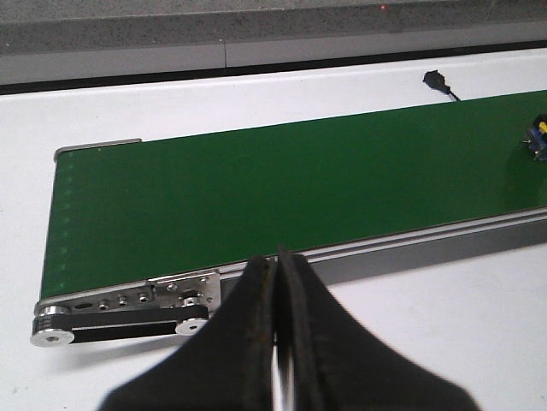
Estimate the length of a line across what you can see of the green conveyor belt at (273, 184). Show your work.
Real span ≈ 44.5 cm
Opposite edges: (50, 225), (521, 139)
Span in the image = √((521 - 50)² + (225 - 139)²) = 479 px
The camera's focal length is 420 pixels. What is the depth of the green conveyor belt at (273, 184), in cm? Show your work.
Distance from the camera = focal length × real span / span in the image = 420 × 44.5 / 479 = 39.0 cm
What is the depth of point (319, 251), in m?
0.341
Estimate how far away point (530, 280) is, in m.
0.404
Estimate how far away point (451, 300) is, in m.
0.388
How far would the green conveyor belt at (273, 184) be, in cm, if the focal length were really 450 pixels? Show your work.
Distance from the camera = focal length × real span / span in the image = 450 × 44.5 / 479 = 41.8 cm
